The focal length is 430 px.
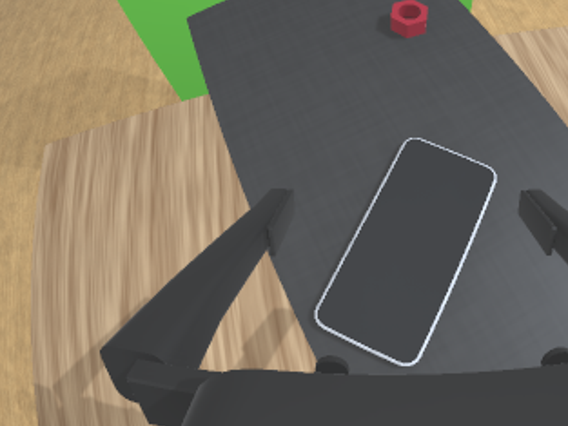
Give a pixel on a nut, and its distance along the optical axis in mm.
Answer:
[409,11], 353 mm

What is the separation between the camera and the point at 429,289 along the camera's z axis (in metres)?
0.265

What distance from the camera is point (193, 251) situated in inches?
12.78

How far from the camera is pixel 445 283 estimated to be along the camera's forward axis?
0.263 meters

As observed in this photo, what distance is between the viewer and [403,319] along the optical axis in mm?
262

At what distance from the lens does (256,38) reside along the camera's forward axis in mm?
389

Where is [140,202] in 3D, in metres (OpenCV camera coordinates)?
(-0.122, -0.007, 0.352)

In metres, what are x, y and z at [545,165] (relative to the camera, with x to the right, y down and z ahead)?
(0.196, -0.034, 0.280)

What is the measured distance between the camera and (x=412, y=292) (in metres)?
0.267

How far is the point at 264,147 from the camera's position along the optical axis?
341 mm

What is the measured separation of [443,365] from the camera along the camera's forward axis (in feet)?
0.829

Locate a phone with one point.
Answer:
[407,252]

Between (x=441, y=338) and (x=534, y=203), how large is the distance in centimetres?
15.9
